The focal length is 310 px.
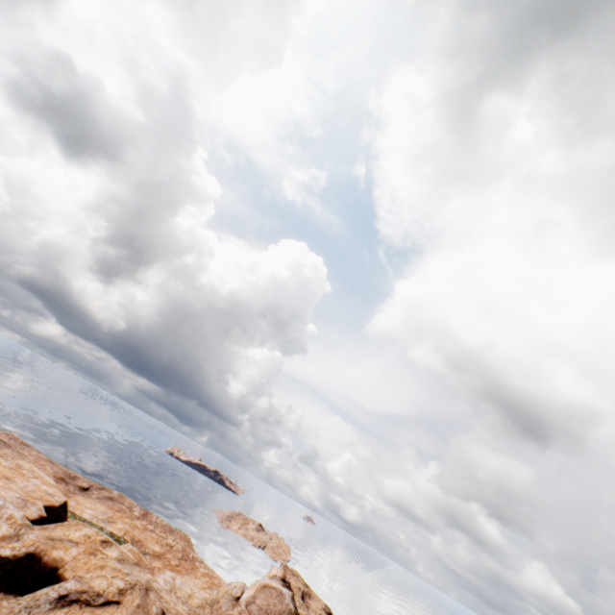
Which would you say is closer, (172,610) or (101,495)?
(172,610)

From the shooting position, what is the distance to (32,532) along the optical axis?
19594 mm

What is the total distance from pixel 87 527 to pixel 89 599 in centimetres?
719

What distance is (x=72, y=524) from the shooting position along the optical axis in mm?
23484

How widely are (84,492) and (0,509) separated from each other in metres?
22.4

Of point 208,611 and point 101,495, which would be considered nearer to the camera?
point 208,611

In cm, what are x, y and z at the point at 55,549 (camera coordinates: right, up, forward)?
(-1611, -1544, 1964)

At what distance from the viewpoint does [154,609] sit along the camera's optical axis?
20.8m

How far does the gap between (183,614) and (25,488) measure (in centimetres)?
1738

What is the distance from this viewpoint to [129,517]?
3947 centimetres

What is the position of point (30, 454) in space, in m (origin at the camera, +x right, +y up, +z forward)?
(-31.13, -16.46, 34.53)

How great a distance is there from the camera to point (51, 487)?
29938mm

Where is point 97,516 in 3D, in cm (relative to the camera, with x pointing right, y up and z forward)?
(-2413, -2402, 3534)

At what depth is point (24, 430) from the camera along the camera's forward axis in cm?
7406

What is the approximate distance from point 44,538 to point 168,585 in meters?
19.7

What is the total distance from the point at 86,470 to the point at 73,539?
65.5 m

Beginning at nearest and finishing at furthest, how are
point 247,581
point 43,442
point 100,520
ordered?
1. point 100,520
2. point 247,581
3. point 43,442

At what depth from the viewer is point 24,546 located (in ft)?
60.4

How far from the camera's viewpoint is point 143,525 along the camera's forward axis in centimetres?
4028

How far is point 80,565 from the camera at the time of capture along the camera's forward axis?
20.0 m

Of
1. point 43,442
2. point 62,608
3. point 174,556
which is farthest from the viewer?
point 43,442

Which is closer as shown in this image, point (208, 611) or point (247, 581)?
point (208, 611)

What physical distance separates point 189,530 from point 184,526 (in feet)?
6.80
